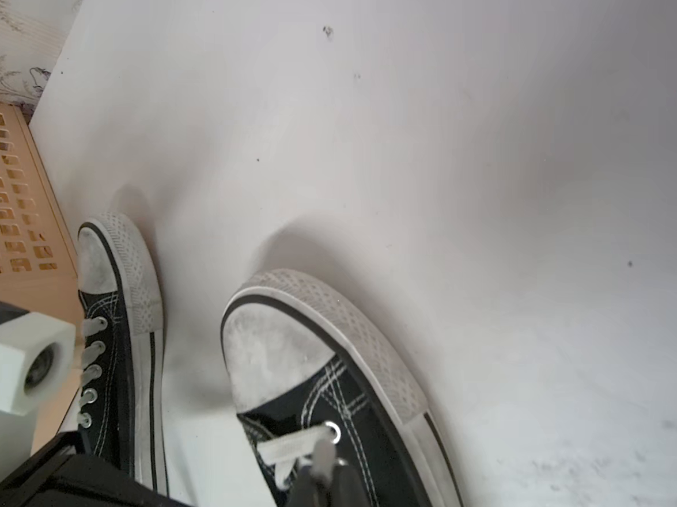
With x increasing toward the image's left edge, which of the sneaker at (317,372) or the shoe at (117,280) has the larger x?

the shoe

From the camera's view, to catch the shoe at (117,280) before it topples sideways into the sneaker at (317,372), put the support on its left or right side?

right

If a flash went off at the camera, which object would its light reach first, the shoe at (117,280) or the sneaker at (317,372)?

the sneaker

